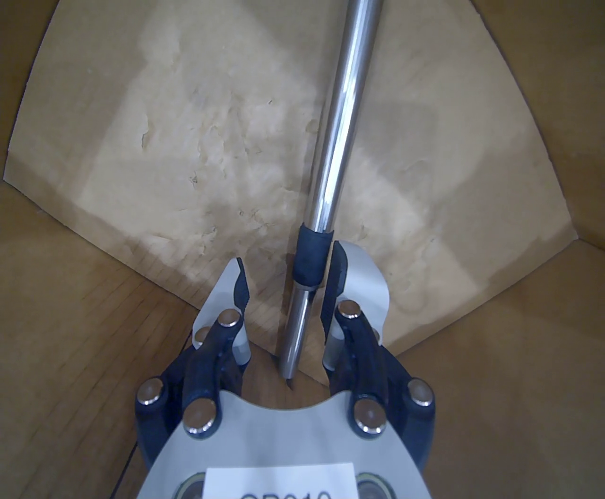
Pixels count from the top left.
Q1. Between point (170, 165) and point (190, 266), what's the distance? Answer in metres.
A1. 0.062 metres

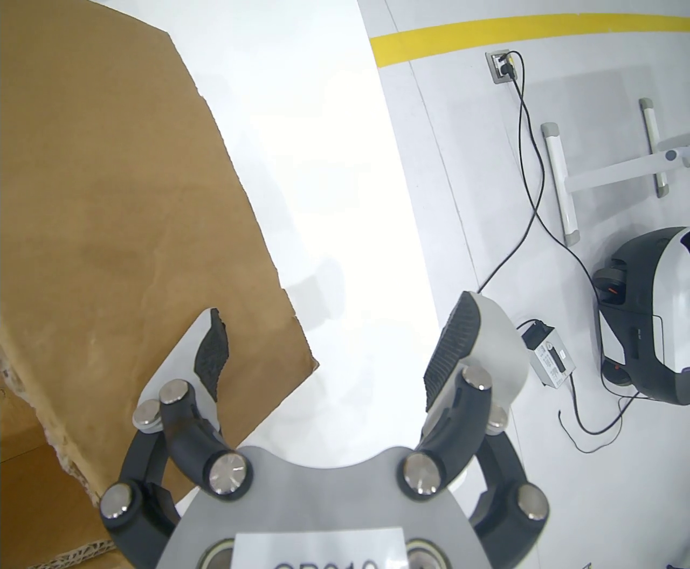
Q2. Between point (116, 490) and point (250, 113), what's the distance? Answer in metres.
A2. 0.267 metres

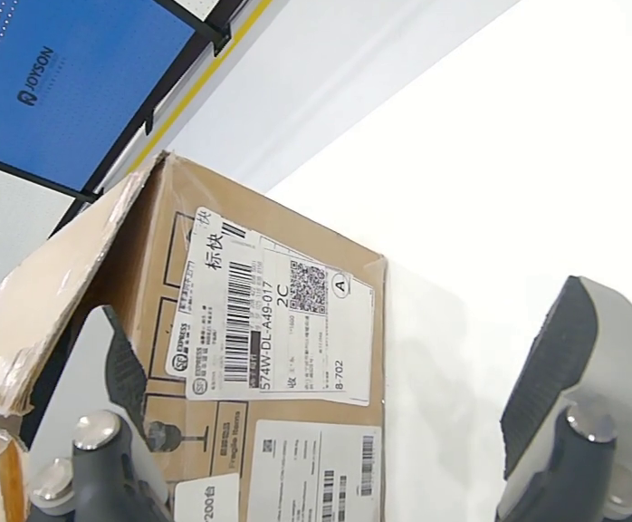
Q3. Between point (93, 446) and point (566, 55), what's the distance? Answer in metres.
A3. 0.309 metres

